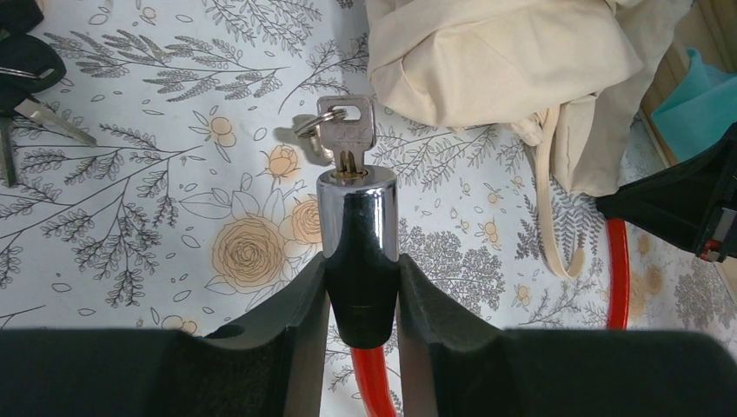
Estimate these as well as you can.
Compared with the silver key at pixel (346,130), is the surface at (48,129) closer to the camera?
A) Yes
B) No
B) No
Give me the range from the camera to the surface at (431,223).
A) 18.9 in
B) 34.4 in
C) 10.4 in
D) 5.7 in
C) 10.4 in
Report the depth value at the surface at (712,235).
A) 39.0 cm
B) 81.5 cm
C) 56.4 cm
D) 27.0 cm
D) 27.0 cm
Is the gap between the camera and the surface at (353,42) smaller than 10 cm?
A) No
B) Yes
A) No
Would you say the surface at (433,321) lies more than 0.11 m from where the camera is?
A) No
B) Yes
A) No
